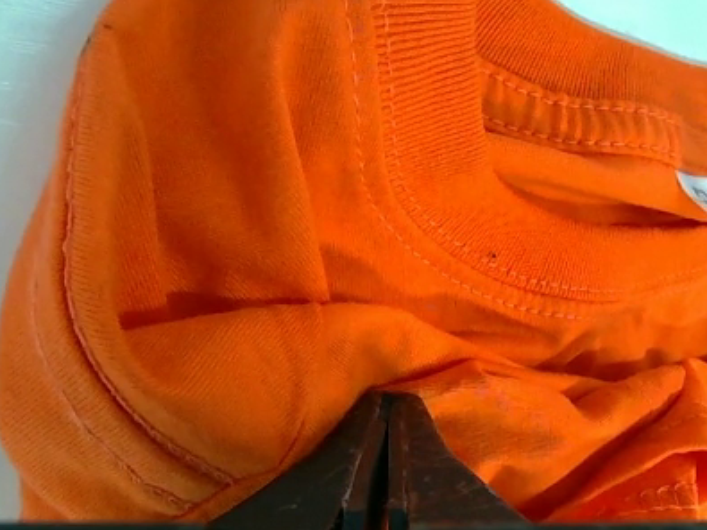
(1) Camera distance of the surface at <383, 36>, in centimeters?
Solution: 10.9 centimeters
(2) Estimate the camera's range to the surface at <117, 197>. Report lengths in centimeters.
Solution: 10.2 centimeters
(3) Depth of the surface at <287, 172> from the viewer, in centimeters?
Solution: 10.8 centimeters
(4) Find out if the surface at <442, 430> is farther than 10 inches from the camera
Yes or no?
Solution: no
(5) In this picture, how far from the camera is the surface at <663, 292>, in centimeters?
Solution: 16.9 centimeters
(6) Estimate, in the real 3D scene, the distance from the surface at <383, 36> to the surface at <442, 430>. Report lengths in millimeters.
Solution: 74 millimeters
